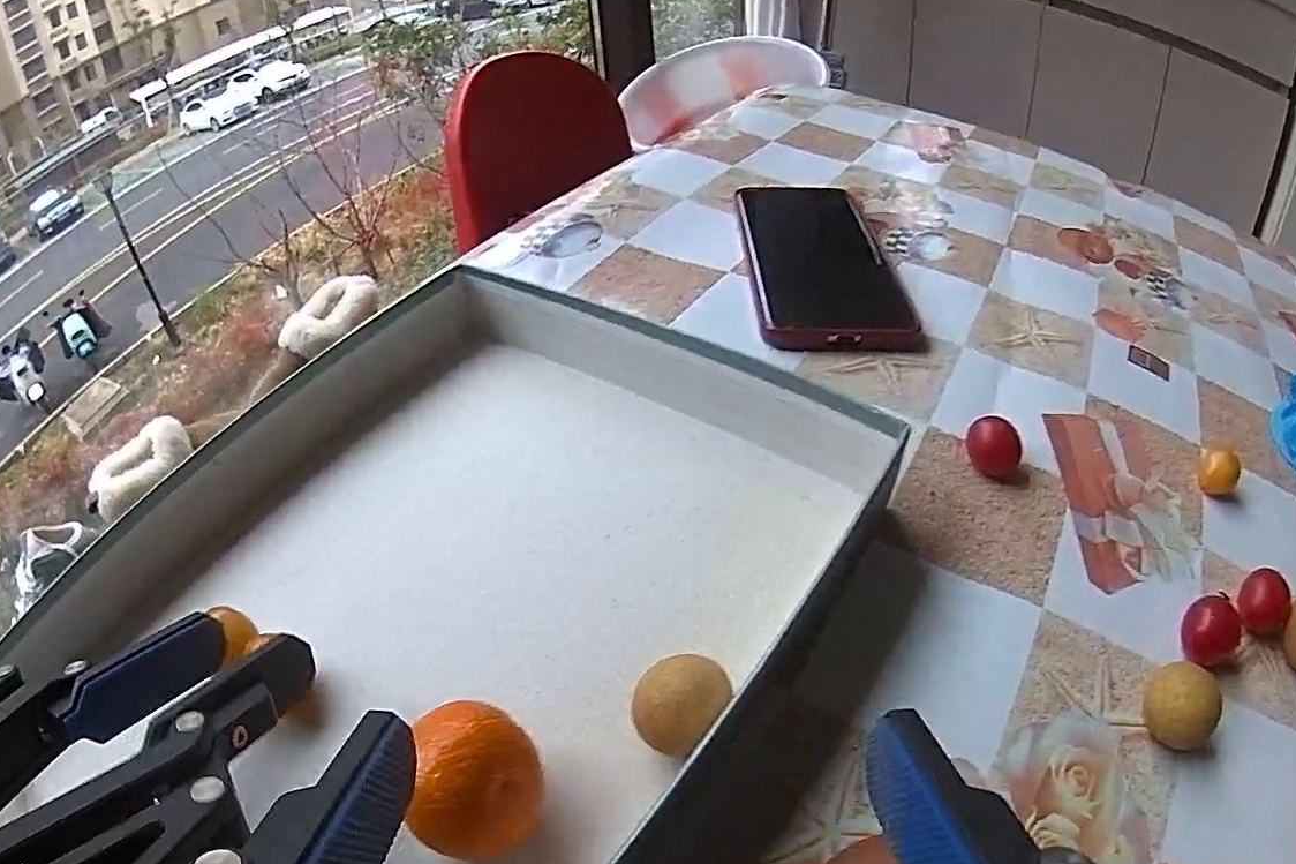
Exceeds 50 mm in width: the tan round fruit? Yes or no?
no

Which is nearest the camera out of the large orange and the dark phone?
the large orange

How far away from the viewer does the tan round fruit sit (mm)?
173 mm

